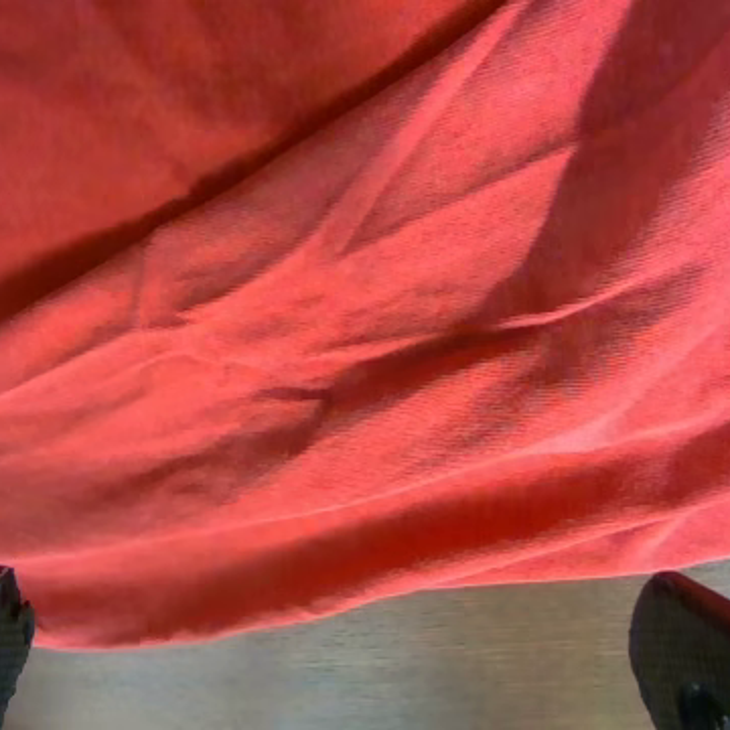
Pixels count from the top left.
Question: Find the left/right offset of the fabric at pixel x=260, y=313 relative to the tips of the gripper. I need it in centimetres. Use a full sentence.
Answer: The left-right offset of the fabric with respect to the end effector is 1.8 centimetres to the left.

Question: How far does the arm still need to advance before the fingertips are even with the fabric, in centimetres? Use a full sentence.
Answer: To be level with the fabric, the gripper must still advance 9.1 centimetres.

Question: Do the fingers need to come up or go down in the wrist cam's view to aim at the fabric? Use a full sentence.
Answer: To be aimed dead at the fabric, I should move in my camera view up.

